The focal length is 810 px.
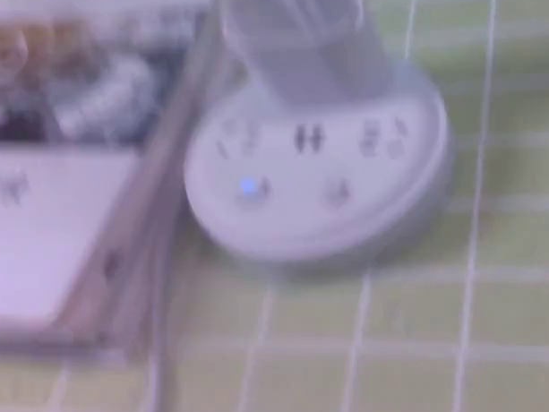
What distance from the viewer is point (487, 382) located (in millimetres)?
331

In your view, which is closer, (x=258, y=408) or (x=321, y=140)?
(x=258, y=408)

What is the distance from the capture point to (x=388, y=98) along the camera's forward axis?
0.396m

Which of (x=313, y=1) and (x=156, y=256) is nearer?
(x=313, y=1)

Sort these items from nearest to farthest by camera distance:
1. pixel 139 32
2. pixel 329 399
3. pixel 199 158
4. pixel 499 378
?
pixel 499 378, pixel 329 399, pixel 199 158, pixel 139 32

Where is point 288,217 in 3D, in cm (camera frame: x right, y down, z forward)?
(0.7, 0.5, 37.8)

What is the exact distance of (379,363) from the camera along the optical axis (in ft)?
1.164

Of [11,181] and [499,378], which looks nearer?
[499,378]

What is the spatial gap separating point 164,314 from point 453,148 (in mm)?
163

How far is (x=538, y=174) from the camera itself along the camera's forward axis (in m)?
0.375

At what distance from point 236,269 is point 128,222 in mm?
58

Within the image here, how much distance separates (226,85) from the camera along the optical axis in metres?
0.478

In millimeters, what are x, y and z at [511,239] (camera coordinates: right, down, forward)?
(108, 16, 362)

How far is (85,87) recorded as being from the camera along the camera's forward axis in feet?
1.556

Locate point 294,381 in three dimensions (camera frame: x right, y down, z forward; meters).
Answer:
(0.009, 0.078, 0.366)

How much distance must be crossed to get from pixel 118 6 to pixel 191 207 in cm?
14.5

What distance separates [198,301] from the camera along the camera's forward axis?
1.343ft

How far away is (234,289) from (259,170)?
5.9 centimetres

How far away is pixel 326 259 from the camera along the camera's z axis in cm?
37.1

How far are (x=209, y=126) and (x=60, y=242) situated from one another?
9.1cm

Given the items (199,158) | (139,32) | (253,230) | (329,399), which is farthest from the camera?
(139,32)

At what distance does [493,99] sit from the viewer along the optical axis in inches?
16.16

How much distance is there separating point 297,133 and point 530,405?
17.2 cm
